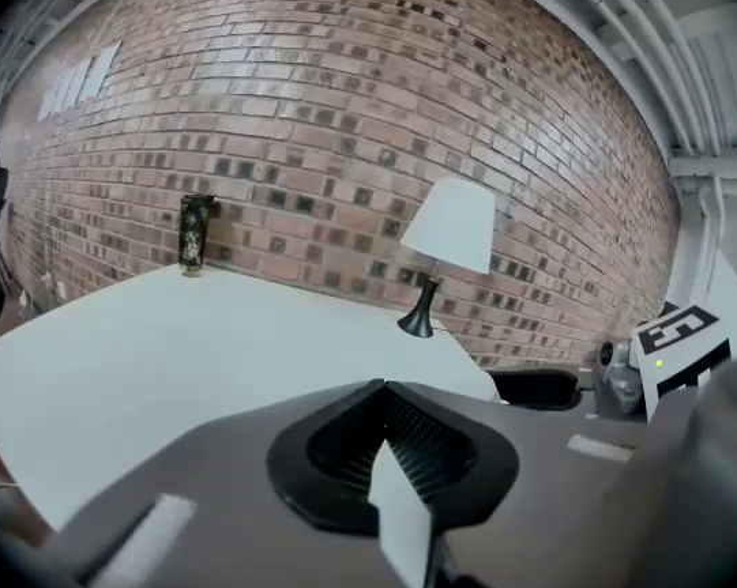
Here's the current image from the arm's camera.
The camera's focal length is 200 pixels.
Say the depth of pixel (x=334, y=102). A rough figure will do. About 43 cm.
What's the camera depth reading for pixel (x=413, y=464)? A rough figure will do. About 8 cm.
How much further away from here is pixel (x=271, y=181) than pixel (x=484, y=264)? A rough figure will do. About 9 cm.
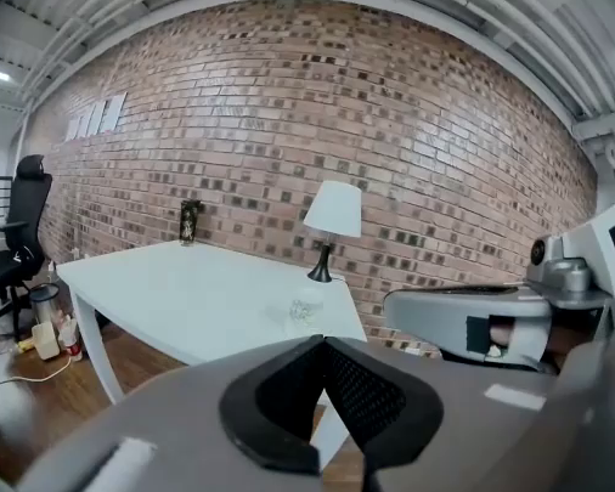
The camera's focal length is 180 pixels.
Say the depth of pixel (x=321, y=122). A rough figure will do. About 74 cm.
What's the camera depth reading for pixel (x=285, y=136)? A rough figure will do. About 76 cm.
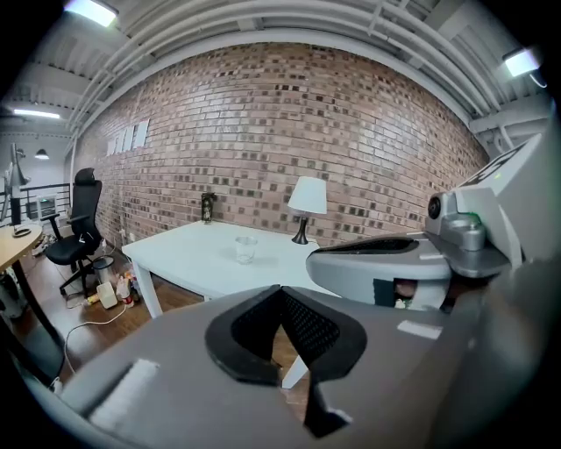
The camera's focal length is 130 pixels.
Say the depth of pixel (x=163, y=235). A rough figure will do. About 52 cm.
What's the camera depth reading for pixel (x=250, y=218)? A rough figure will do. About 89 cm.
